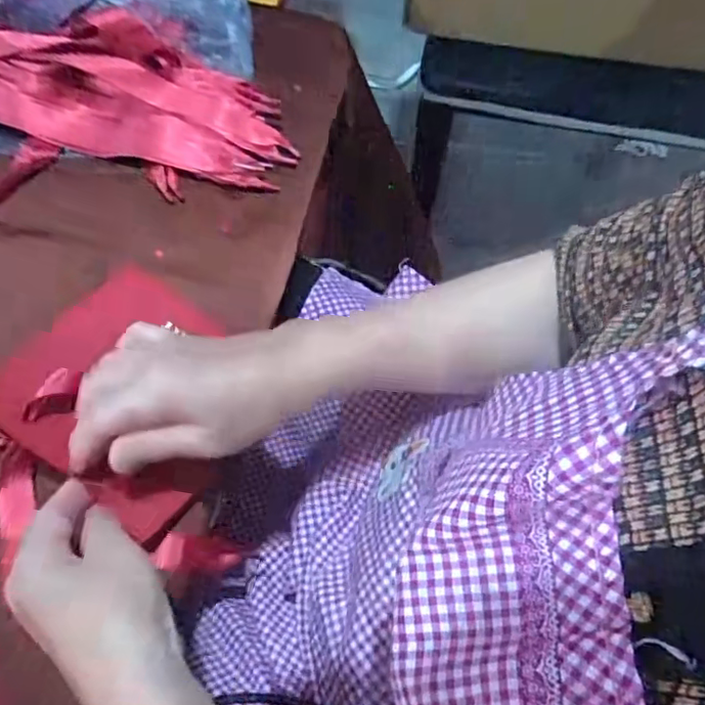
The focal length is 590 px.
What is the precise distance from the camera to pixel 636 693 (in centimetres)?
15.8

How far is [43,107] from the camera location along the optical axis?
0.46m

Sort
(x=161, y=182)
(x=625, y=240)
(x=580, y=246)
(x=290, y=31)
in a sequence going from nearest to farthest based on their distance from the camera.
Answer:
(x=625, y=240) < (x=580, y=246) < (x=161, y=182) < (x=290, y=31)

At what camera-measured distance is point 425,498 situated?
0.32 metres

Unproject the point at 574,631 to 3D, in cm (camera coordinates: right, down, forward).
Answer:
(7.3, 9.3, 18.7)

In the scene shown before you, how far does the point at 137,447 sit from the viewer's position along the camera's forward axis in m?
0.30

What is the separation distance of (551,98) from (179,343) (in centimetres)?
48.1

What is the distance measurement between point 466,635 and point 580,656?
44 millimetres

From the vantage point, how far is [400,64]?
4.277 ft

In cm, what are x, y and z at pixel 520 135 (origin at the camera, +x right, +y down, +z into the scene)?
(18.1, -23.2, 66.4)

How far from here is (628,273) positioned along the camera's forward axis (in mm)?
306

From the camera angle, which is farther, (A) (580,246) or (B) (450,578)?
(A) (580,246)

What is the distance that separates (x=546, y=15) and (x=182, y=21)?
317mm

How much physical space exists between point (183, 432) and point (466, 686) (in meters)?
0.18

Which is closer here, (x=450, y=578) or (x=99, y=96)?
(x=450, y=578)

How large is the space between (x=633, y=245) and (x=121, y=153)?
0.37 m

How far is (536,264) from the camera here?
0.39m

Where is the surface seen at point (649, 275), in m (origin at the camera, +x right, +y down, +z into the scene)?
(0.142, -0.035, 0.287)

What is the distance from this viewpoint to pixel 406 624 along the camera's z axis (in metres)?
0.22

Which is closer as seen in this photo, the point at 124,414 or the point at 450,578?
the point at 450,578

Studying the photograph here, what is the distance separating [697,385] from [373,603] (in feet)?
0.67

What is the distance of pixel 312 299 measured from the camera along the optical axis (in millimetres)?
485

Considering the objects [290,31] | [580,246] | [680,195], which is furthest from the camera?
[290,31]
